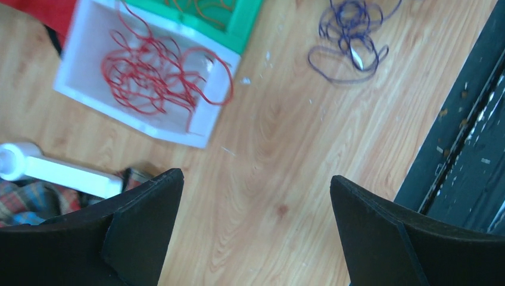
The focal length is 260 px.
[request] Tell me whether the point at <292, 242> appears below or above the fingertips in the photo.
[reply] In the photo, the point at <292, 242> is below the fingertips.
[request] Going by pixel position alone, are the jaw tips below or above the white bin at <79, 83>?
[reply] In the 2D image, the jaw tips are below the white bin at <79, 83>.
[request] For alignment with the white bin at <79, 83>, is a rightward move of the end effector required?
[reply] No.
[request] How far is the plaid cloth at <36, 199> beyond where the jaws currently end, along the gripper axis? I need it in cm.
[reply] 8.0 centimetres.
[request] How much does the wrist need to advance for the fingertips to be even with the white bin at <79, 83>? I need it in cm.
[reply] Something like 16.5 centimetres.
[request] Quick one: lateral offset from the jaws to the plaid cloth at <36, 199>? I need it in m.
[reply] I'd say 0.306 metres left.
